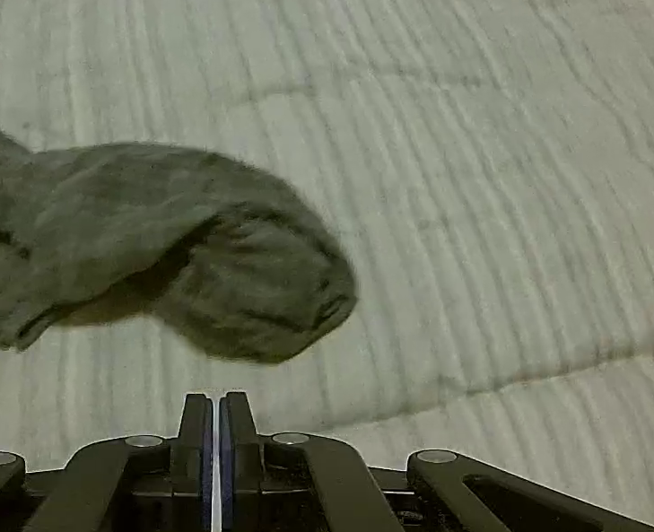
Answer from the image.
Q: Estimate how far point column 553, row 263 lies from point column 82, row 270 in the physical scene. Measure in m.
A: Close to 0.335 meters.
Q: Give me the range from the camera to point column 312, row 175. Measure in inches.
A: Point column 312, row 175 sits about 20.8 inches away.
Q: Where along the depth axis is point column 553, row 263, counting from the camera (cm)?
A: Depth: 47.5 centimeters.
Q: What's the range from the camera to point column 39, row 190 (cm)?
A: Looks like 50.5 centimeters.
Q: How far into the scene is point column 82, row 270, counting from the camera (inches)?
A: Maybe 17.1 inches.
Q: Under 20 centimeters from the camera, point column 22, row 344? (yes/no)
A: No
